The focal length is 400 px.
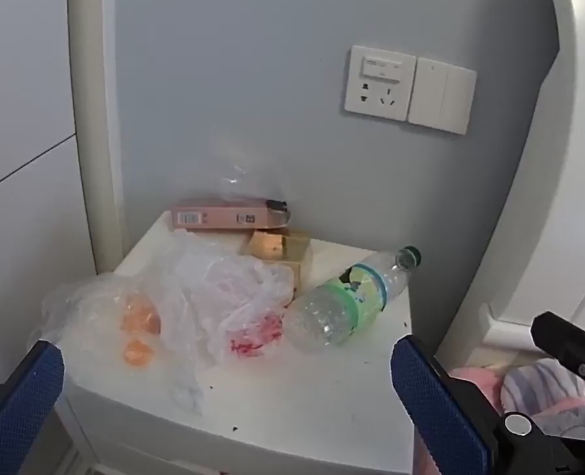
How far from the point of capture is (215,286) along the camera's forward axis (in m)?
0.42

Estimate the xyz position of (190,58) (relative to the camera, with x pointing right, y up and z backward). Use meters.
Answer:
(-0.132, 0.246, -0.499)

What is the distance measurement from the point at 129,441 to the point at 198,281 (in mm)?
210

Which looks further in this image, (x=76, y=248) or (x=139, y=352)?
(x=76, y=248)

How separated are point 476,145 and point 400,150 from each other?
0.11m

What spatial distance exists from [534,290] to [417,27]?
0.35 meters

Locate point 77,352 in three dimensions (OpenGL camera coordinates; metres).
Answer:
(-0.220, -0.122, -0.365)

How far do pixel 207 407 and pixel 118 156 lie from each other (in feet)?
1.37

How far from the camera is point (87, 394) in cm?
34.2

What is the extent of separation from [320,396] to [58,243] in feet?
1.41

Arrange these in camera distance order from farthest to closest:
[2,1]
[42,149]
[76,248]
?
[76,248] > [42,149] > [2,1]

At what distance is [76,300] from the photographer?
414 mm

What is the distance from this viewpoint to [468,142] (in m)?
0.51

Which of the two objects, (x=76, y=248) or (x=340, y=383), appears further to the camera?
(x=76, y=248)

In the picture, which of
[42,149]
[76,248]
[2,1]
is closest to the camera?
[2,1]

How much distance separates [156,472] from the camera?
17.40 inches

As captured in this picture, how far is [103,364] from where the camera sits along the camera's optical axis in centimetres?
36.2

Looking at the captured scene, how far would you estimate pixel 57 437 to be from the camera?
1.891 ft

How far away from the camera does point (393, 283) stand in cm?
47.0

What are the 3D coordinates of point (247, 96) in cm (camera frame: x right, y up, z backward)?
(-5.7, 19.2, -52.4)

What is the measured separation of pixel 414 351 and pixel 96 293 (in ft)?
1.38

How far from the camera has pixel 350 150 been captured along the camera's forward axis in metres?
0.55

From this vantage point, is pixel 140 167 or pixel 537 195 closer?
pixel 537 195
